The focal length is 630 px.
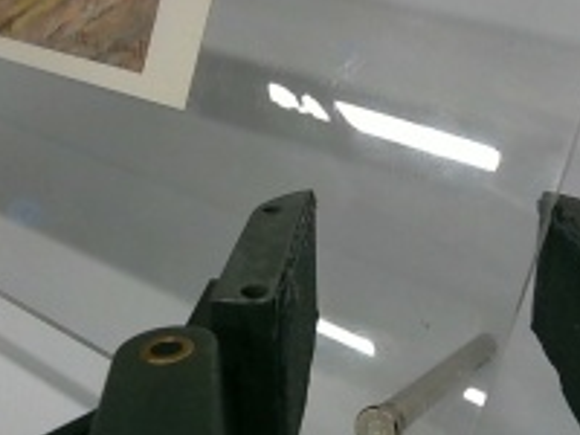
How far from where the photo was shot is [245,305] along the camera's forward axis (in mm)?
75

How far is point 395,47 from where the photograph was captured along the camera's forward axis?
0.237 m

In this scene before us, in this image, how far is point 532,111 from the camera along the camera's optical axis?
0.202 m

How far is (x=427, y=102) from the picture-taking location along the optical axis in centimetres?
21.8

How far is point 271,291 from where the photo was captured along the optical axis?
7.7 cm

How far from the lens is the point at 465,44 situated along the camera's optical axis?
229 mm

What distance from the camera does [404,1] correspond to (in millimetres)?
251

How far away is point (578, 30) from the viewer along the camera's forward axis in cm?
21.7

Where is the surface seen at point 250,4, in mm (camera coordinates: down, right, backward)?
(-92, -16, -273)

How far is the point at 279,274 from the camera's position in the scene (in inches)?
3.21
